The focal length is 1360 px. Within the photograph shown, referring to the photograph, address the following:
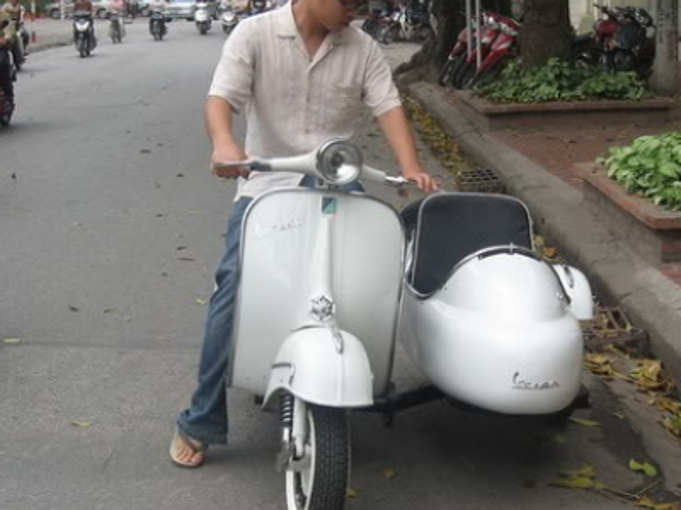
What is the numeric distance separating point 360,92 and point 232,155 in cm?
71

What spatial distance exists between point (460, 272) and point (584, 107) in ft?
28.9

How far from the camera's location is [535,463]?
491 cm

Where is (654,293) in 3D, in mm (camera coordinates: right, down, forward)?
(1554, 190, 6685)

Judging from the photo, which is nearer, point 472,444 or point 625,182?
point 472,444

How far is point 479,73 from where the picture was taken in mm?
16658

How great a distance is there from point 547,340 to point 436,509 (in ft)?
2.20

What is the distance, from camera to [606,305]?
7.14 m

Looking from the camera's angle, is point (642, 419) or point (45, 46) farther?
point (45, 46)

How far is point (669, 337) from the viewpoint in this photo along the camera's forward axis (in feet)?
19.8

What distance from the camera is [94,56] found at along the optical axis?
31244 millimetres

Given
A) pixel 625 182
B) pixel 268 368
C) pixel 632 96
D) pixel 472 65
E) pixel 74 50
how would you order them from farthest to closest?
pixel 74 50
pixel 472 65
pixel 632 96
pixel 625 182
pixel 268 368

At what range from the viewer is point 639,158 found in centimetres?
790

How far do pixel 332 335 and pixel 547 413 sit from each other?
88 centimetres

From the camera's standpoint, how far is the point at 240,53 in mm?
4585

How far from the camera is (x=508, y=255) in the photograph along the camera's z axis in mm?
4675

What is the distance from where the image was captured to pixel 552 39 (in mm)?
14551

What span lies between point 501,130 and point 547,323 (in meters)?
8.87

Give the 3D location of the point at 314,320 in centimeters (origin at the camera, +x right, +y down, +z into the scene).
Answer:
(-8, 21, 427)

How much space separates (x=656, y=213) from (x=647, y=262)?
30 cm

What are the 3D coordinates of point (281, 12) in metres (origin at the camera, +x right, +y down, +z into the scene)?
(-0.20, -0.83, 4.65)

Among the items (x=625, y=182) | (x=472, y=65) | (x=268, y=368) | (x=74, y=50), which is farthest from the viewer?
(x=74, y=50)

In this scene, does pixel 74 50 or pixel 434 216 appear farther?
pixel 74 50
